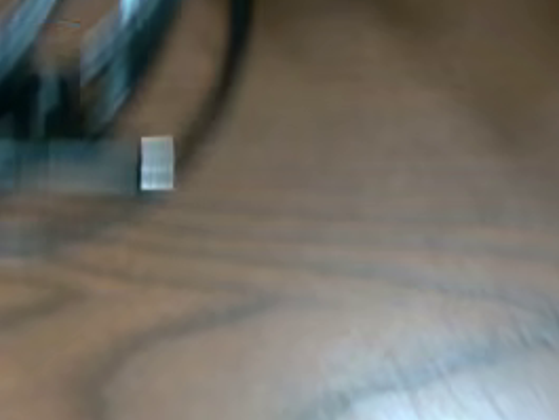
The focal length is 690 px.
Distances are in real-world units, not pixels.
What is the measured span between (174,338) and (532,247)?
135 millimetres

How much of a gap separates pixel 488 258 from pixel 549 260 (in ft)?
0.06

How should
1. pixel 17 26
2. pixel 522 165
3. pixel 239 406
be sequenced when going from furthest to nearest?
pixel 17 26
pixel 239 406
pixel 522 165

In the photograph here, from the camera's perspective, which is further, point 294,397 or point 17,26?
point 17,26

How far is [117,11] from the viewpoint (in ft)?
0.88

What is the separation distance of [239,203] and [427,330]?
8.0cm

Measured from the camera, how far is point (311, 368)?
0.24 meters

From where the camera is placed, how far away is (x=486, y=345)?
211mm

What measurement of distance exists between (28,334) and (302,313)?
0.408ft

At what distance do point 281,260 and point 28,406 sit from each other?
13.4cm

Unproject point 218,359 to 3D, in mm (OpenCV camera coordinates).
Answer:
(-22, 56, 253)

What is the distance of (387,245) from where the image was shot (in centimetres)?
22.5

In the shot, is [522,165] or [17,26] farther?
[17,26]

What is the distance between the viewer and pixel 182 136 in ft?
0.84

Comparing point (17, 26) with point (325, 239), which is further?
point (17, 26)

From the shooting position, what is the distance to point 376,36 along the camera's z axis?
0.740ft

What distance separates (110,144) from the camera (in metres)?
0.27

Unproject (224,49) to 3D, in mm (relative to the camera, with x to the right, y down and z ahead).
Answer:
(-18, -56, 249)

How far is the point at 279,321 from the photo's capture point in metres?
0.24

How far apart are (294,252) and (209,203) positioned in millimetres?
37

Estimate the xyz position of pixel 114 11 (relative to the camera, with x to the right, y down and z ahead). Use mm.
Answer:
(-60, -73, 268)

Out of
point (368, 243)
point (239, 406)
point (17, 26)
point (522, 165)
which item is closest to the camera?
point (522, 165)

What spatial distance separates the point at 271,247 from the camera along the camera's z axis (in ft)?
0.80
